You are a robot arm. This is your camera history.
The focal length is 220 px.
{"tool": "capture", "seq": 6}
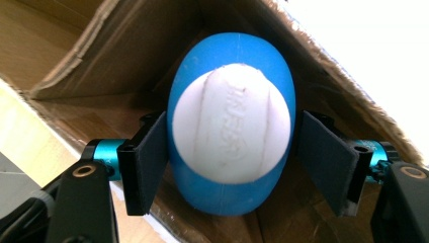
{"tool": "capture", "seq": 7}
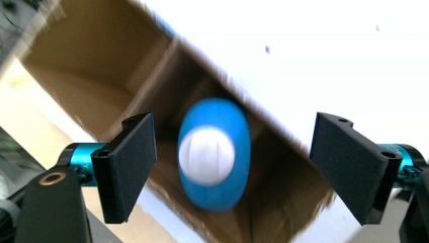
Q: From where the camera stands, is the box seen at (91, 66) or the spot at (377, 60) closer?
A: The box seen at (91, 66).
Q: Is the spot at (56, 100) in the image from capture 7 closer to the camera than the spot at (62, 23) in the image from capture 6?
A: Yes.
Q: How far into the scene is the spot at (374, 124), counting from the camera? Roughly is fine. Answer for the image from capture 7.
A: About 29 cm.
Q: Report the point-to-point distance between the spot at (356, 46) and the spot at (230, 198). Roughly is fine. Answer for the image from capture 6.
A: About 23 cm.
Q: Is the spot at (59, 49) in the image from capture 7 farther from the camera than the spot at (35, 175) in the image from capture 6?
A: No.
